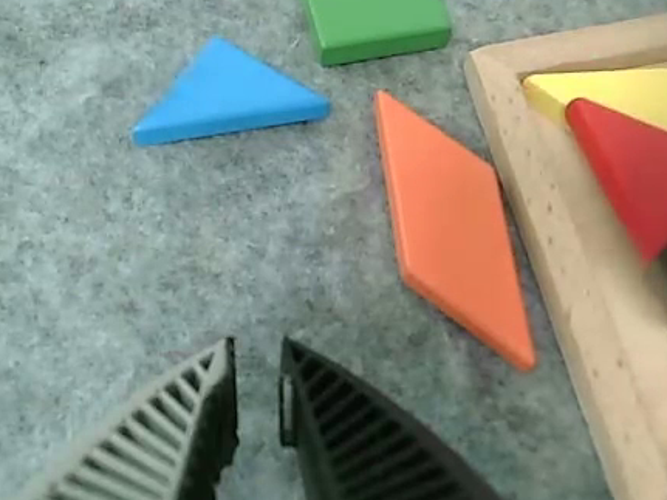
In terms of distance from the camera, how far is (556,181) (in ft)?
0.538

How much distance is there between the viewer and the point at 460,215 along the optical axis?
0.515ft

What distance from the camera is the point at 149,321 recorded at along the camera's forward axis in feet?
0.499

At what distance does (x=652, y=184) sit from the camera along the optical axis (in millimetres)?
158

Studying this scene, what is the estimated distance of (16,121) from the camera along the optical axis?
16.4 cm

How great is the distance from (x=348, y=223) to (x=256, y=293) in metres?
0.026

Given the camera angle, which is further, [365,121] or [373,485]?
[365,121]

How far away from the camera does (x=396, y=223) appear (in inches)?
6.13

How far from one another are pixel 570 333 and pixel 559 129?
52 millimetres

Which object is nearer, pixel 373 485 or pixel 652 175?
pixel 373 485

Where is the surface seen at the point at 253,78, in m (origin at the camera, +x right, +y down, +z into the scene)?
(-0.019, -0.041, 0.165)

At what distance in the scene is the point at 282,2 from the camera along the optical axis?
17.7 centimetres

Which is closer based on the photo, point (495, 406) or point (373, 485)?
point (373, 485)

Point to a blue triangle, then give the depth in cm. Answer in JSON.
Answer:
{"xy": [226, 95], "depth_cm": 16.3}

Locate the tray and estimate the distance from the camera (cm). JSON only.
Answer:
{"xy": [550, 234], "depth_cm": 15.6}

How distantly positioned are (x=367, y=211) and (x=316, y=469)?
74mm

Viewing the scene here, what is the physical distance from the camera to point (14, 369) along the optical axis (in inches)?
5.80

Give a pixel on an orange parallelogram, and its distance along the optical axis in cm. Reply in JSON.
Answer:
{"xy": [449, 225], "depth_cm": 15.6}

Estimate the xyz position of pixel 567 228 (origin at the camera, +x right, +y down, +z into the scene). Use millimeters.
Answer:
(51, -5, 157)

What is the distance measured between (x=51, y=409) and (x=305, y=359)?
6.2 centimetres
